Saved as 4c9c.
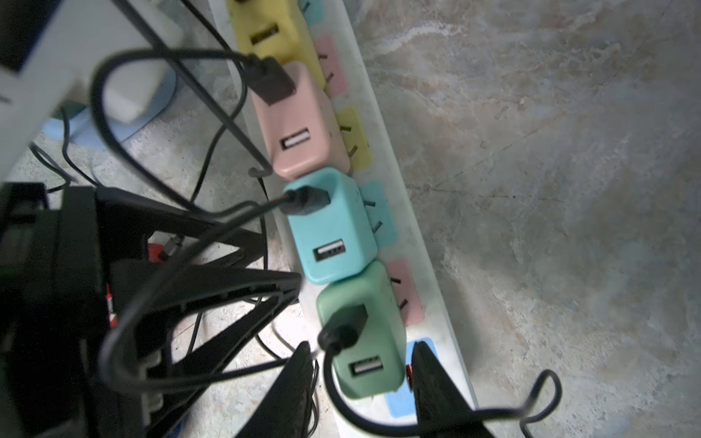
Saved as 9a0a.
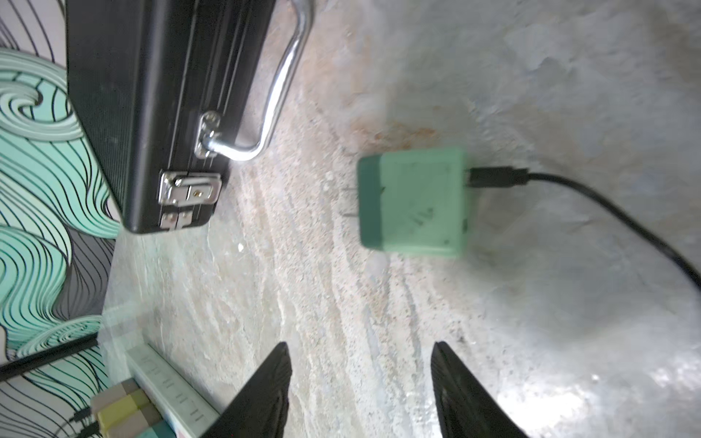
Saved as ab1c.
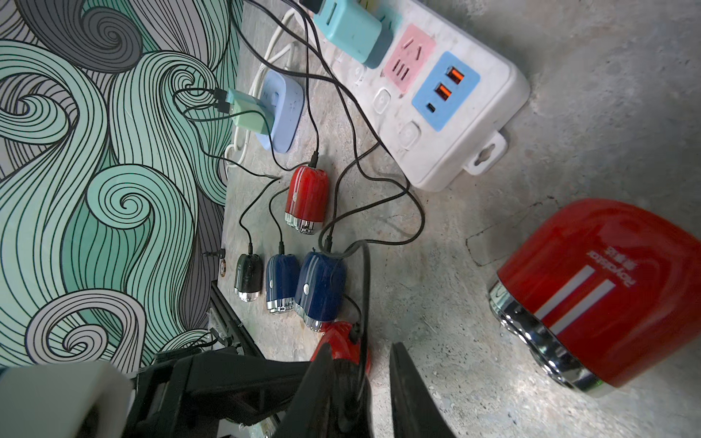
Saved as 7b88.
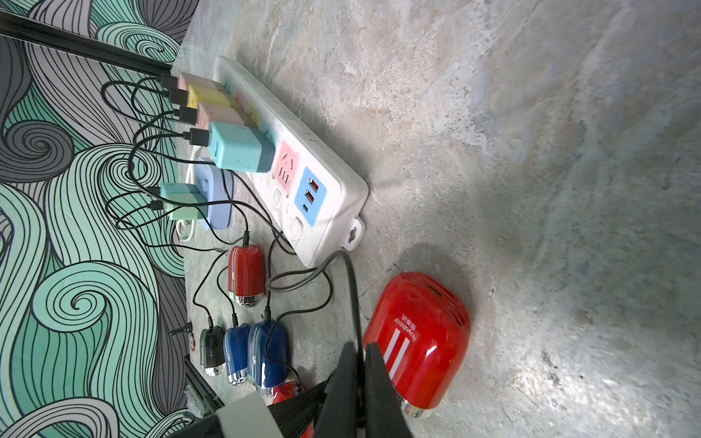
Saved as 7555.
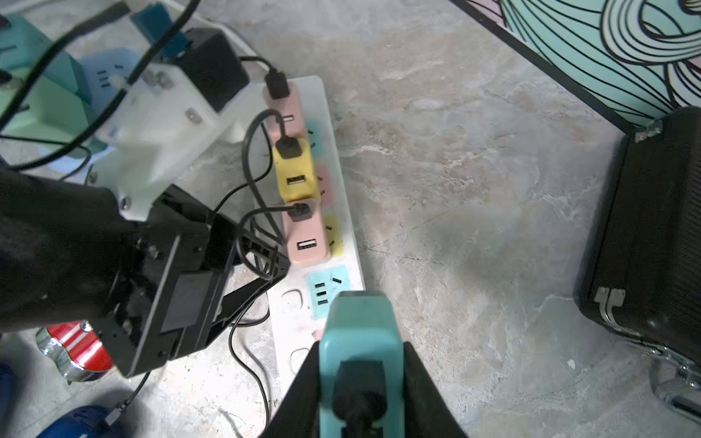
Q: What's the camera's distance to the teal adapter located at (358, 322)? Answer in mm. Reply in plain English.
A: Close to 77 millimetres.
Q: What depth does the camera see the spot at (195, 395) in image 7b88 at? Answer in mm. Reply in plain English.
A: It's 573 millimetres away.
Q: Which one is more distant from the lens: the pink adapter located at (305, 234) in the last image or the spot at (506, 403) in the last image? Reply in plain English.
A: That's the spot at (506, 403) in the last image.
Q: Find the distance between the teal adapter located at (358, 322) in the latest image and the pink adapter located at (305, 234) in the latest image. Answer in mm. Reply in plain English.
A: Approximately 96 millimetres.
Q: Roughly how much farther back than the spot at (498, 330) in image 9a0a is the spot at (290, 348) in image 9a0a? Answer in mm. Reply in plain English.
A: My estimate is 87 millimetres.
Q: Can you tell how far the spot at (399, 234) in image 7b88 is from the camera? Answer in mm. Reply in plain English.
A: The camera is 171 millimetres from the spot at (399, 234) in image 7b88.
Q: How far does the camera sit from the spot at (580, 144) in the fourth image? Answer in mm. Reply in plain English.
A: It's 107 millimetres away.
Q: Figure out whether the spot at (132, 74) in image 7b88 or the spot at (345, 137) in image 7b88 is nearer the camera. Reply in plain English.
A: The spot at (345, 137) in image 7b88 is in front.
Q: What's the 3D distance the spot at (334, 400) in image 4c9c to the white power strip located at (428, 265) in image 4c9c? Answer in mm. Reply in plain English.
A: They're about 85 millimetres apart.
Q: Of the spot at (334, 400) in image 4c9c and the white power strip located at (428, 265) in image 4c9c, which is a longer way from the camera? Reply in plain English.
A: The white power strip located at (428, 265) in image 4c9c, by depth.
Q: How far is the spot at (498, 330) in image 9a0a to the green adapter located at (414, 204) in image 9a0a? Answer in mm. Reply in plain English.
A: Looks like 67 millimetres.
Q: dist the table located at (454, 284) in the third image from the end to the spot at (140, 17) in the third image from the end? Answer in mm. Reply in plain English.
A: Just about 773 millimetres.
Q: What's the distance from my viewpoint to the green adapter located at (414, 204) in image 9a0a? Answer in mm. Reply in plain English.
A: About 99 millimetres from the camera.
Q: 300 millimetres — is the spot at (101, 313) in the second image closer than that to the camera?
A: no
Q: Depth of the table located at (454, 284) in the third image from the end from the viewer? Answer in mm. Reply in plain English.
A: The depth is 164 millimetres.
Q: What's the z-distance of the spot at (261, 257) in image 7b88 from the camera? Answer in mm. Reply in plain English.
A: Close to 309 millimetres.
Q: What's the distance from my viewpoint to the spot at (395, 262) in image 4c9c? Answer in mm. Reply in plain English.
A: The depth is 135 millimetres.
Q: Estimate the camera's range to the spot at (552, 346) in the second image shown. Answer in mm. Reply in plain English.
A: Looks like 100 millimetres.
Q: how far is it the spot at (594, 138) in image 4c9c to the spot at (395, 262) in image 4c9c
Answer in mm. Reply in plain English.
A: It comes to 142 millimetres.
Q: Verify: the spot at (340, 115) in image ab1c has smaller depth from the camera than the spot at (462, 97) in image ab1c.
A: no
